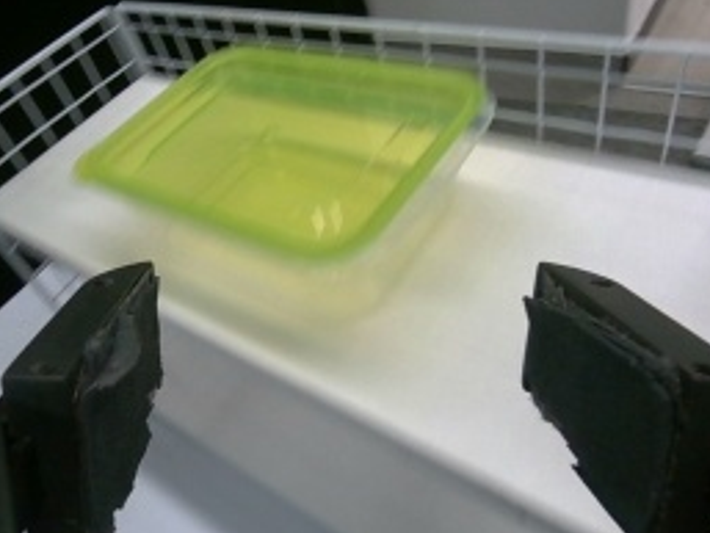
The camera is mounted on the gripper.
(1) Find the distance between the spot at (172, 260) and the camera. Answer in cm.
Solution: 27.6 centimetres
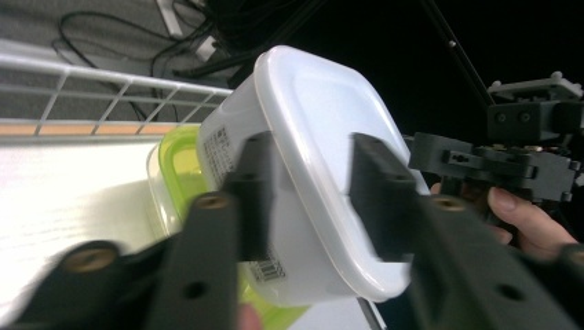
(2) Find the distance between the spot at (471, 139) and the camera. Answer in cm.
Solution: 108.2 centimetres
